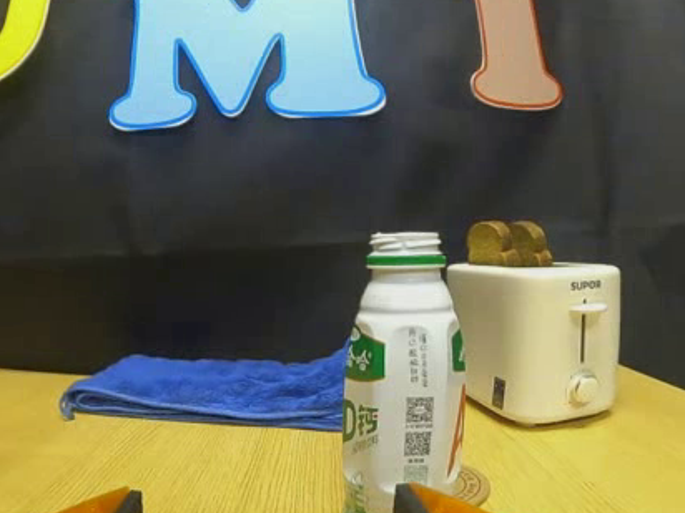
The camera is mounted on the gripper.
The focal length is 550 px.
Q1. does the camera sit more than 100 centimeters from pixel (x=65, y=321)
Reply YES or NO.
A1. NO

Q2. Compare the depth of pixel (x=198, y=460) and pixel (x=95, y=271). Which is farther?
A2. pixel (x=95, y=271)

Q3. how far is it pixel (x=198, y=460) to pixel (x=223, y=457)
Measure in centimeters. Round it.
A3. 2 centimeters

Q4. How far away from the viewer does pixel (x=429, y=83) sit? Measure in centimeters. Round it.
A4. 66 centimeters

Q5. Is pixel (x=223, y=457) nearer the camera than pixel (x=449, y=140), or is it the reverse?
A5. pixel (x=223, y=457)

